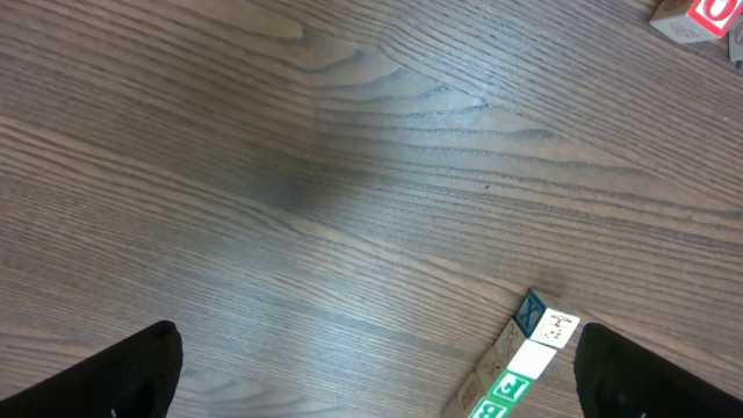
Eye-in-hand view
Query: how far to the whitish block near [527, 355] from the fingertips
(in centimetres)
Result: I estimate 25 centimetres.
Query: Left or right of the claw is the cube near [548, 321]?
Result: Easy: right.
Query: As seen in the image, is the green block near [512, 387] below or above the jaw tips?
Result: In the image, the green block near [512, 387] is below the jaw tips.
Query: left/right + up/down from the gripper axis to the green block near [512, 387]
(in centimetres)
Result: Move the gripper 11 centimetres right and 19 centimetres down.
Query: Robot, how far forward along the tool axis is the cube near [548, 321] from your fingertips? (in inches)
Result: Around 6 inches forward.
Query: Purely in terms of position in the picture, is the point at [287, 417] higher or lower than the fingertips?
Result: The point at [287, 417] is lower in the picture.
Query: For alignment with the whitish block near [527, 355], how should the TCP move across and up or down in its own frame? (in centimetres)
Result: You'd move 12 centimetres right and 16 centimetres down.
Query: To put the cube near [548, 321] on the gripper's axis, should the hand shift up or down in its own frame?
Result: For pointing at the cube near [548, 321], the required vertical shift in the gripper's frame is down.
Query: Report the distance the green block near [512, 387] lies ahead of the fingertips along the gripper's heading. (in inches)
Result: Roughly 5 inches.
